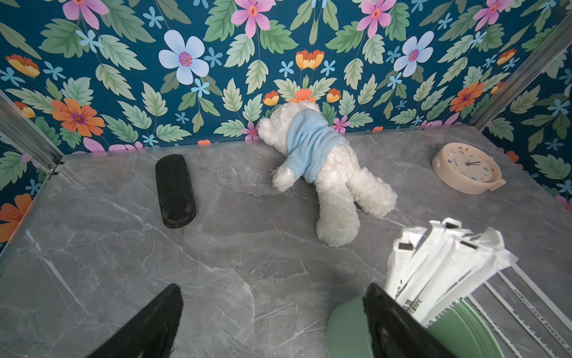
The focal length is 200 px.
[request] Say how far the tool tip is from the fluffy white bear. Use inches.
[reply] about 11.6 inches
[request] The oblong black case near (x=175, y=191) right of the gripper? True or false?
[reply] false
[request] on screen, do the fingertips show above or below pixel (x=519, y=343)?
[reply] above
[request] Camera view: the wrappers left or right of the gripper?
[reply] right
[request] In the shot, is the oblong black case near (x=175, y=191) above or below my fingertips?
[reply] above
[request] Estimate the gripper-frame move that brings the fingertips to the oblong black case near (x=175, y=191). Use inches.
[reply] left by 7.5 inches / down by 3.9 inches / forward by 10.5 inches
